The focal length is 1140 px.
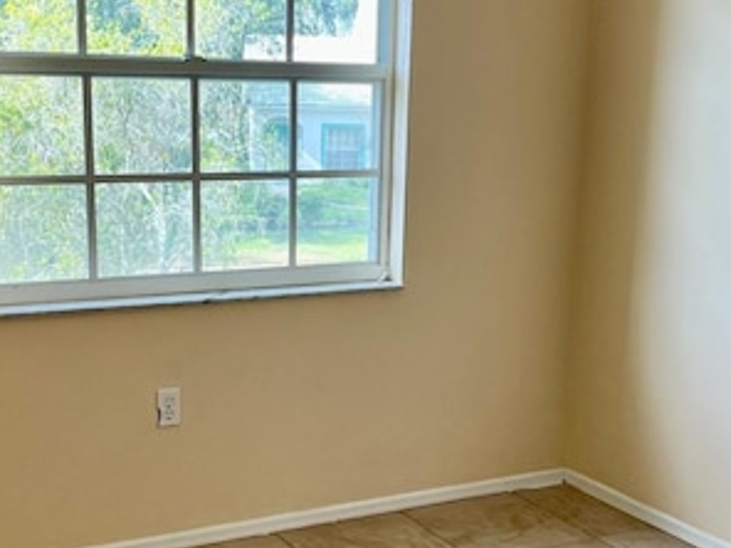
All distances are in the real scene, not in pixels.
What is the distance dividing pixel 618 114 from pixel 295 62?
106 cm

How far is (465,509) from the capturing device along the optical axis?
12.0ft

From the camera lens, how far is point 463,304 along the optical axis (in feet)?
12.0

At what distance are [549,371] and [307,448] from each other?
93 centimetres

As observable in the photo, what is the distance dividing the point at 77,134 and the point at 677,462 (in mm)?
2016

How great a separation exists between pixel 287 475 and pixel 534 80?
57.4 inches

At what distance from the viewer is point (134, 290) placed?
3170 millimetres

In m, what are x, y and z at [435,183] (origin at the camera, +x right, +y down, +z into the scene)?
(0.22, -0.27, 3.53)

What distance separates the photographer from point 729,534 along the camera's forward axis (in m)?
3.32

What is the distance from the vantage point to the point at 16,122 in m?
2.97

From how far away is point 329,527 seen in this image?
137 inches

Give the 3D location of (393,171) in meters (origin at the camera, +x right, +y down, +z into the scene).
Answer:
(0.09, -0.31, 3.50)

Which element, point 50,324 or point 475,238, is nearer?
point 50,324

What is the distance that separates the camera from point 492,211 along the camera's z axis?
12.0 ft

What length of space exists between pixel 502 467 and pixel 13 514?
1.62 meters

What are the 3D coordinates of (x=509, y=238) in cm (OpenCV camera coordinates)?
(47, -11, 370)

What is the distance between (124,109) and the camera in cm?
311

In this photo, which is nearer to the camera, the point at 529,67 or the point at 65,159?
the point at 65,159

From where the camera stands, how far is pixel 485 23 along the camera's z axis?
11.6ft

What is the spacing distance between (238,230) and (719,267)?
140 centimetres
